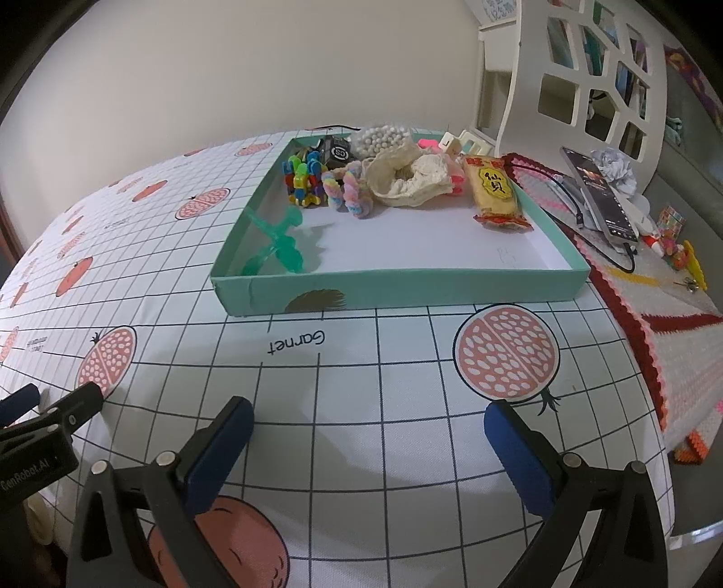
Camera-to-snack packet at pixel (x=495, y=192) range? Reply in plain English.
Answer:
From the lens, the snack packet at pixel (x=495, y=192) is about 0.193 m away.
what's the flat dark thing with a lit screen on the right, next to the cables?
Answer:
It looks like a smartphone, propped at an angle with its screen on.
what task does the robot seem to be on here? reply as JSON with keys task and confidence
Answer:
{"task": "picking up or sorting small items in a shallow open box on a table", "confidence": "medium"}
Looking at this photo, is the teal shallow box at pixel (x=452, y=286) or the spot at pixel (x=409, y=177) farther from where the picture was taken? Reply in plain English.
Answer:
Depth comparison of the teal shallow box at pixel (x=452, y=286) and the spot at pixel (x=409, y=177): the farther is the spot at pixel (x=409, y=177).
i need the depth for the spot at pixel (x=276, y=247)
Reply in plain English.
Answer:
The spot at pixel (x=276, y=247) lies at roughly 0.166 m from the camera.
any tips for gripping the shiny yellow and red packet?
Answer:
Grip it lightly across the body or by a sealed end, since squeezing hard could burst the wrapper or crush what's inside.
